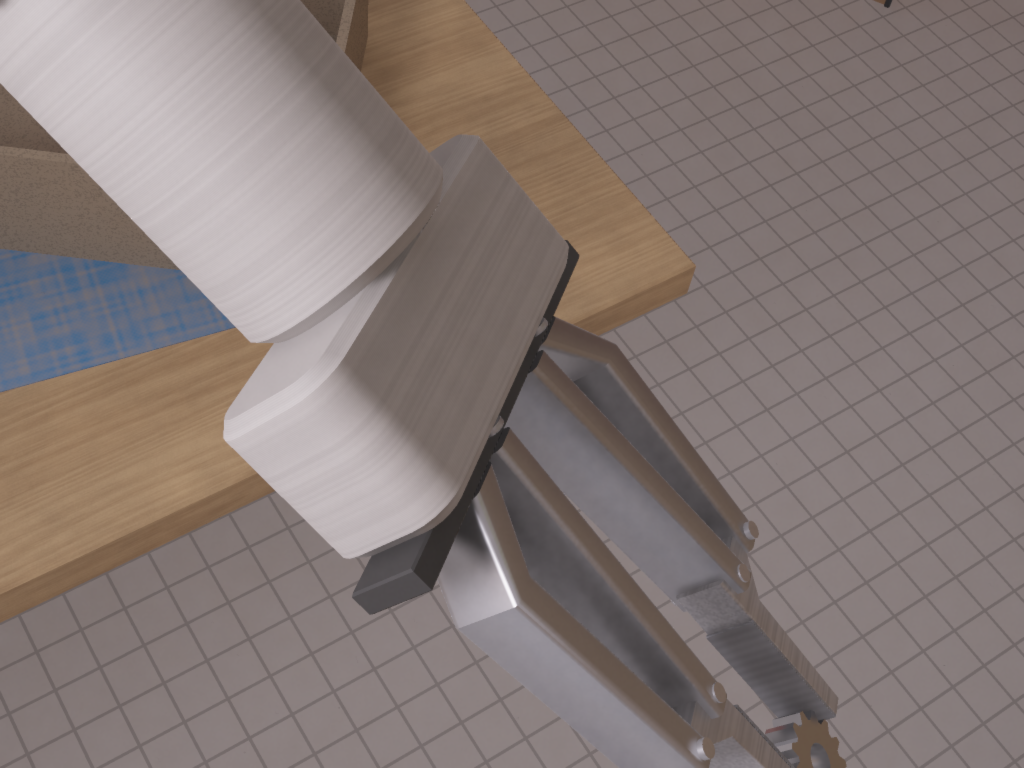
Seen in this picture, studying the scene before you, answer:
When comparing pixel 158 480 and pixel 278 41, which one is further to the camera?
pixel 158 480

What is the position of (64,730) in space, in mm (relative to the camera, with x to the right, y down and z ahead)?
(-489, 379, 1476)

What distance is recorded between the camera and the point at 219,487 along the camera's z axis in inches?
25.88

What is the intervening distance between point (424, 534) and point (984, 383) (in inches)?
69.13

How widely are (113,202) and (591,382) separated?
43.7cm

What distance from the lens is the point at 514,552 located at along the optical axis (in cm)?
26.2

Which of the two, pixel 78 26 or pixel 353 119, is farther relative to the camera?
pixel 353 119

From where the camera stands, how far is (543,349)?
30.0cm

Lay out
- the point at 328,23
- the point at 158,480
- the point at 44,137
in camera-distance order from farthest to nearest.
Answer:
the point at 328,23, the point at 44,137, the point at 158,480

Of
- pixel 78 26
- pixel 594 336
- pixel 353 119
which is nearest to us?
pixel 78 26

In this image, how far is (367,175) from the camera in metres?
0.25

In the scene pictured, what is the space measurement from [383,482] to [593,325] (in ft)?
1.70

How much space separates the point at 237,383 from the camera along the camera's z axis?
27.20 inches

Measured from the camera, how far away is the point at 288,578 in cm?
160.3

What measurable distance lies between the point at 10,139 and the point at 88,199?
0.11 m

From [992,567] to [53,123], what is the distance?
1.64 m

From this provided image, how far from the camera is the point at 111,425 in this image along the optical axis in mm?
670

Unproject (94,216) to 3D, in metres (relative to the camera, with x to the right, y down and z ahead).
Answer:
(-0.215, -0.086, 0.695)

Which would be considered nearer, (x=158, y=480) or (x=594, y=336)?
(x=594, y=336)

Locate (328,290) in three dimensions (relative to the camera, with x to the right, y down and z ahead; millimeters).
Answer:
(-34, -17, 248)

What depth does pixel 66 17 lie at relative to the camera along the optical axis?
0.742ft

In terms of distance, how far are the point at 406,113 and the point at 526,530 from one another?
0.57 meters

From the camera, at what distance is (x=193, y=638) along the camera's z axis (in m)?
1.55
